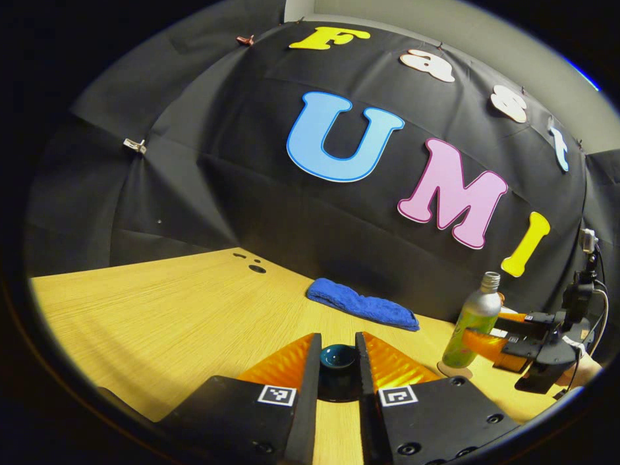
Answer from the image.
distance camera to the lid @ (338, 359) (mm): 106
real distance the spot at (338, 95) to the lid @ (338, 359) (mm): 792
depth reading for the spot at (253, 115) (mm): 603
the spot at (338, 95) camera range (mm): 581
